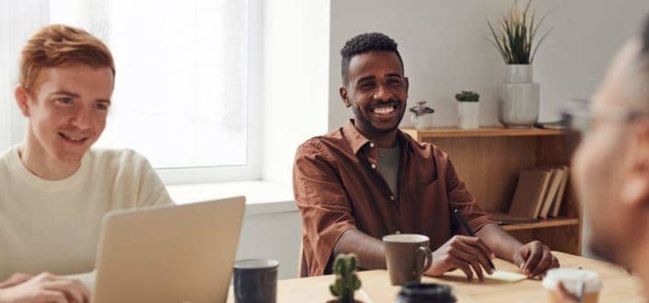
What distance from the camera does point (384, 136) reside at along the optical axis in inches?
99.8

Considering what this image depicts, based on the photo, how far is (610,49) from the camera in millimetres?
3965

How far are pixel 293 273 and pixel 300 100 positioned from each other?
74cm

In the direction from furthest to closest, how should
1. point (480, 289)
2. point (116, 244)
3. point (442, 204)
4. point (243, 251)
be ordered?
point (243, 251) > point (442, 204) > point (480, 289) > point (116, 244)

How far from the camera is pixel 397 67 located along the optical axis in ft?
8.36

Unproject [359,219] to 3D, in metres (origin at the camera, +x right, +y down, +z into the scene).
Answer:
(0.11, 0.21, 2.37)

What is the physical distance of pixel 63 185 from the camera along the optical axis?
1893 millimetres

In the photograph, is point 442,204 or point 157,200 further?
point 442,204

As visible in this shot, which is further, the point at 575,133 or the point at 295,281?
the point at 295,281

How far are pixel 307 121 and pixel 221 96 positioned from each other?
0.44m

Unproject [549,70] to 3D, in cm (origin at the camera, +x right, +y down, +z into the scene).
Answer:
(109, -39, 380)

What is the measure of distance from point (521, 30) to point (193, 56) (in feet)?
4.85

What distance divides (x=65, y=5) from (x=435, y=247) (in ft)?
5.66

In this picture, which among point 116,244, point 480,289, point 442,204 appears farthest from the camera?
point 442,204

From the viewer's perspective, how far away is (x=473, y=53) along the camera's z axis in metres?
3.61

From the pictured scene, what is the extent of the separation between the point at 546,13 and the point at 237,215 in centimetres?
270

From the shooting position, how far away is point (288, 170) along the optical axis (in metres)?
3.42

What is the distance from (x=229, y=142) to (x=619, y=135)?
3.03 metres

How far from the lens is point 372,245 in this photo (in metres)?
2.07

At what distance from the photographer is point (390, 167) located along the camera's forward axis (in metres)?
2.53

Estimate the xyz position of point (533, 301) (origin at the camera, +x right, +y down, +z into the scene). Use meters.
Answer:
(0.45, 0.32, 1.69)

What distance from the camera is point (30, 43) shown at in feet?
5.85

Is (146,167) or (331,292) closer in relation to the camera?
(331,292)
